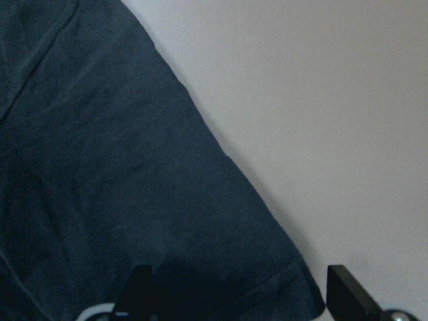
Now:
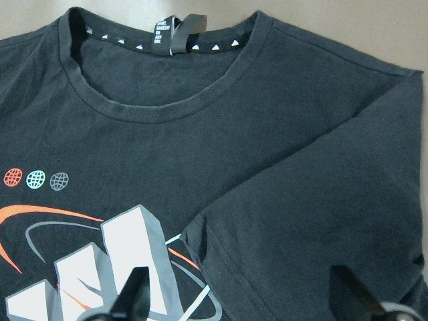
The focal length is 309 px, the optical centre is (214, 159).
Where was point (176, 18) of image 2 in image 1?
out of view
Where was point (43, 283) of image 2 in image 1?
out of view
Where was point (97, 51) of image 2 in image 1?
out of view
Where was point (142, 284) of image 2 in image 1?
on the gripper
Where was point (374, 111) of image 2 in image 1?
out of view
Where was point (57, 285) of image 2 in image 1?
out of view
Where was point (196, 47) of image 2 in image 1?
out of view
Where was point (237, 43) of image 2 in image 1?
out of view
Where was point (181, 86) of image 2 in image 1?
out of view
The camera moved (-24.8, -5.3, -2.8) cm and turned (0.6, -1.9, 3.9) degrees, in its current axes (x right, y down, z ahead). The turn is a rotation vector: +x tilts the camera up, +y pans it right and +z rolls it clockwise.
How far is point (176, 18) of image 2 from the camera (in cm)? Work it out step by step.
In image 1: out of view, so can't triangulate
Estimated depth ~ 24.0 cm
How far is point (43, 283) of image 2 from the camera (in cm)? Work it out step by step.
In image 1: out of view, so can't triangulate
Estimated depth ~ 20.9 cm
